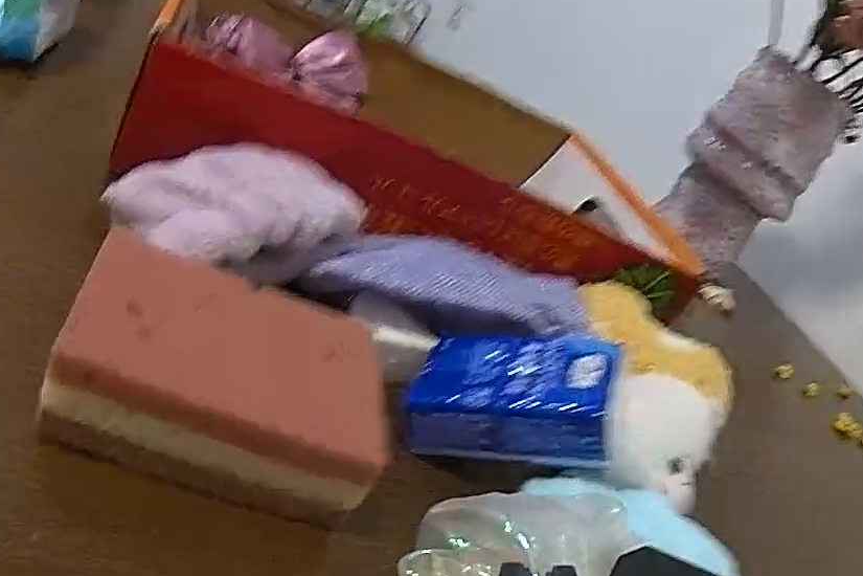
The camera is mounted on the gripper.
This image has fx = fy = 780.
- Switching sharp focus from the blue tissue pack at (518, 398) to the pink satin bow, should the focus distance move nearer or farther?
(1) nearer
(2) farther
- (2)
- If the pink satin bow got shoved away from the blue tissue pack, would it move to the right from the camera's view?
(1) no
(2) yes
- (1)
- To make space for a caption beside the pink satin bow, away from the blue tissue pack, should the image be padded on the left or right edge?
(1) right
(2) left
- (2)
- Of the blue tissue pack and the pink satin bow, is the pink satin bow the one that isn't nearer the camera?
(1) no
(2) yes
- (2)
- If the picture were flipped upside down, would the blue tissue pack be above the pink satin bow?
(1) no
(2) yes
- (2)
- Trimming the image upward from its lower edge, which of the pink satin bow or the blue tissue pack is the first to be trimmed off?
(1) the blue tissue pack
(2) the pink satin bow
- (1)
